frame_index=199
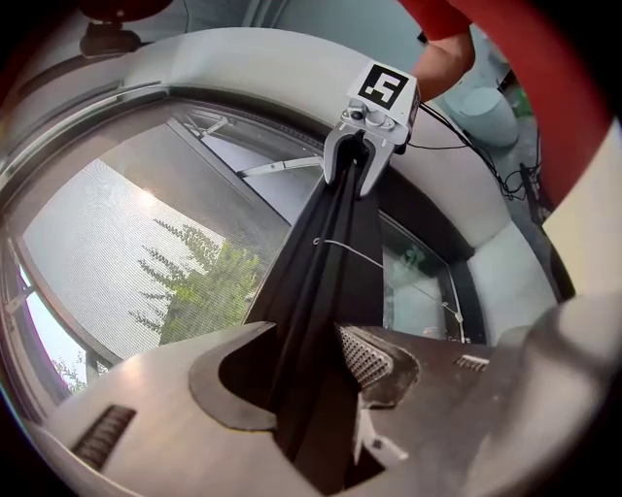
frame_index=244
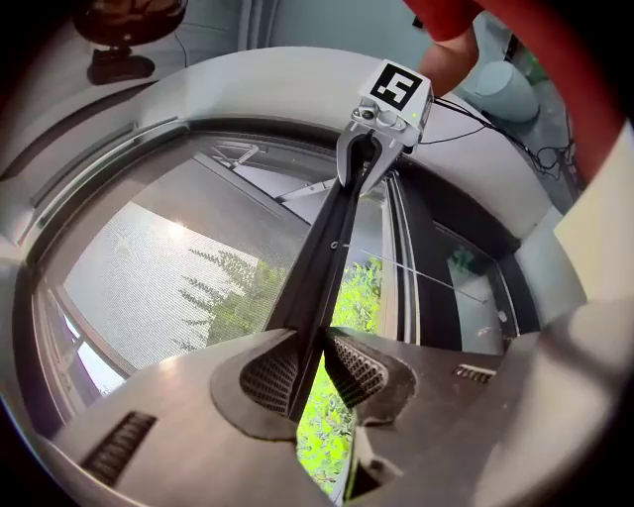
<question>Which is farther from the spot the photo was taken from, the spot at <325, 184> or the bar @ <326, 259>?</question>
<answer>the spot at <325, 184></answer>
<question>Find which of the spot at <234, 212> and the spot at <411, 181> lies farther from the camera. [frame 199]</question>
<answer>the spot at <234, 212></answer>
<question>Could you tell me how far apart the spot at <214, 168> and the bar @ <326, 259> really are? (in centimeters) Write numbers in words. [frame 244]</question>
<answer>sixty-two centimetres</answer>
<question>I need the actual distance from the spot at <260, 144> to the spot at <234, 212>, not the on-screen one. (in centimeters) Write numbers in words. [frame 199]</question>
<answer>twenty-six centimetres</answer>
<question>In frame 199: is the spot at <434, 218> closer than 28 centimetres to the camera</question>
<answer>nope</answer>
